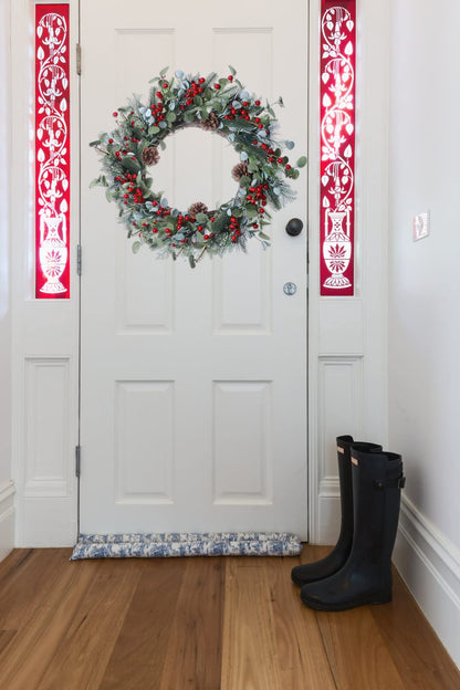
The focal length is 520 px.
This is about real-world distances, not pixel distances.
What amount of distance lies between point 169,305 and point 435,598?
4.04 ft

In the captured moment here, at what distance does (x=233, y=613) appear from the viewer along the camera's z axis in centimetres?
143

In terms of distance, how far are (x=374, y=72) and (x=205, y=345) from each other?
1.15 meters

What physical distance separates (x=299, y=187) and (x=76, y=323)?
945mm

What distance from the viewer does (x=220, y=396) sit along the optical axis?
1.91 metres

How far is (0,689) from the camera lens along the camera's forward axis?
1.11 meters

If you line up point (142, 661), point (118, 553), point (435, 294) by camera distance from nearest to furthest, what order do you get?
point (142, 661) < point (435, 294) < point (118, 553)

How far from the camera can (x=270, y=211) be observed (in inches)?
74.0

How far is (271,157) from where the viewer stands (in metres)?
1.87

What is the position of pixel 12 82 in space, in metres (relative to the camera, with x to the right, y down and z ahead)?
(-0.78, -0.95, 1.88)

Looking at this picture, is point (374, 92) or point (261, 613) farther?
point (374, 92)

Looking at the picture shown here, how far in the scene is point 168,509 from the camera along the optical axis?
190 centimetres

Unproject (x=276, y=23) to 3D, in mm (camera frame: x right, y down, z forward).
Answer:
(168, -1151, 1866)

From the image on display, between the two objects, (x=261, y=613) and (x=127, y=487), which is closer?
(x=261, y=613)

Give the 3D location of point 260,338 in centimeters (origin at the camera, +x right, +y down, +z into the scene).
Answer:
(11, -2, 190)

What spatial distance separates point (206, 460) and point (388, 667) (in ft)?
2.94

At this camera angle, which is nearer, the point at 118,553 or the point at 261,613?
the point at 261,613

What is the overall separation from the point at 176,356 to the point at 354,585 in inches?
37.1

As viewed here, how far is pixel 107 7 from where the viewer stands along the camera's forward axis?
187 centimetres

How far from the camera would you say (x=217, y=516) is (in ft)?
6.21

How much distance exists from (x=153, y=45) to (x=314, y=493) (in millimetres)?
1719

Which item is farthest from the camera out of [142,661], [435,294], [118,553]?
[118,553]

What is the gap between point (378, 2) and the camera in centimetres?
185
